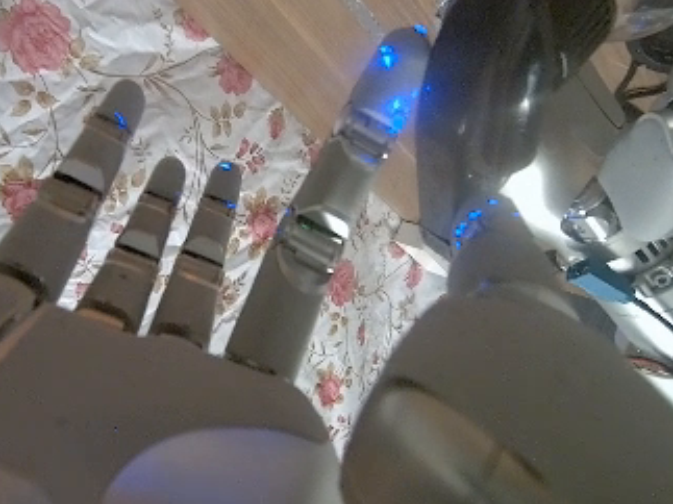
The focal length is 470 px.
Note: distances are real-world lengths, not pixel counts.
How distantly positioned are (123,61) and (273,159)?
0.830 feet

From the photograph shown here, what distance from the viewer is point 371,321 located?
36.09 inches

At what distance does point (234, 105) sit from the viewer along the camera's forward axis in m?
0.640

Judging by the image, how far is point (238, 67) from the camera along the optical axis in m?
0.639

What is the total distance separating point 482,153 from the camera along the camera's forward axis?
131 mm

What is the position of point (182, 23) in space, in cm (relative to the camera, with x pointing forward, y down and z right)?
(56.8, -27.6, -20.1)

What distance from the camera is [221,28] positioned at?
1.859ft

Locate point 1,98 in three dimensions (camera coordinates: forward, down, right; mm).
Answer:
(441, -157, -369)

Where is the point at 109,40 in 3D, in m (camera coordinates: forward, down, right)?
(0.510, -0.238, -0.274)

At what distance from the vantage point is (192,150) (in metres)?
0.602

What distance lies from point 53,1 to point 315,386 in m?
0.643

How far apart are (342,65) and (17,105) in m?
0.372

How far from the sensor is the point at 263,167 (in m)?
0.686

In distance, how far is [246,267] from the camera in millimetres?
686

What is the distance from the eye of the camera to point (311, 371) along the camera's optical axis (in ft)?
2.588
